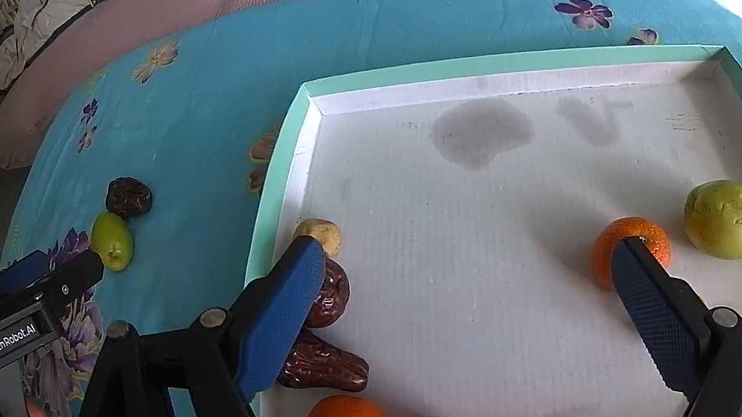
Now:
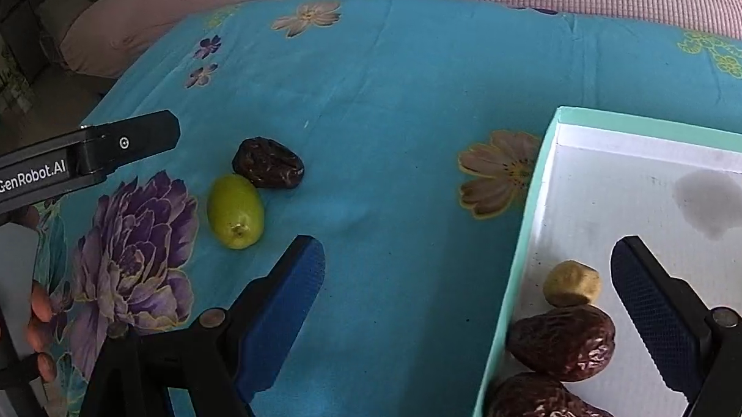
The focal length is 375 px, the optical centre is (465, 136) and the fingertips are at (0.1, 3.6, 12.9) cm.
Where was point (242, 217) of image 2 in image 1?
[112, 244]
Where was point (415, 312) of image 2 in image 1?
[220, 285]
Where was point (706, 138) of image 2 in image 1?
[465, 68]
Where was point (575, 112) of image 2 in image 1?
[321, 83]
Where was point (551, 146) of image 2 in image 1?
[306, 120]
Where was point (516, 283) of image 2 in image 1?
[265, 249]
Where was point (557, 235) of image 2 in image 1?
[315, 198]
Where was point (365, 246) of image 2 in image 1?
[189, 241]
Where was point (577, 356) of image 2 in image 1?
[317, 305]
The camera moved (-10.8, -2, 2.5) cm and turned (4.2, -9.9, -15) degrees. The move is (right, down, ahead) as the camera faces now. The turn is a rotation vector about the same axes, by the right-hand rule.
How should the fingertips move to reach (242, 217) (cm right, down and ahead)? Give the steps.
Same point in image 1: (112, 244)
Lens distortion: too large to triangulate
Depth ~ 18.7 cm
Right of the camera ~ -13.0 cm
Down from the camera ~ 4.7 cm
Offset = (right, down, depth) - fingertips = (-13.0, 4.7, 18.7) - (0.1, 3.6, 12.9) = (-13.1, 1.1, 5.8) cm
Would closing now pinch that exact spot? no
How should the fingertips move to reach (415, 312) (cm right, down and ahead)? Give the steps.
Same point in image 1: (220, 285)
Lens distortion: too large to triangulate
Depth ~ 16.9 cm
Right of the camera ~ -2.4 cm
Down from the camera ~ 8.7 cm
Offset = (right, down, depth) - fingertips = (-2.4, 8.7, 16.9) - (0.1, 3.6, 12.9) = (-2.5, 5.1, 4.0) cm
Would closing now pinch that exact spot? no
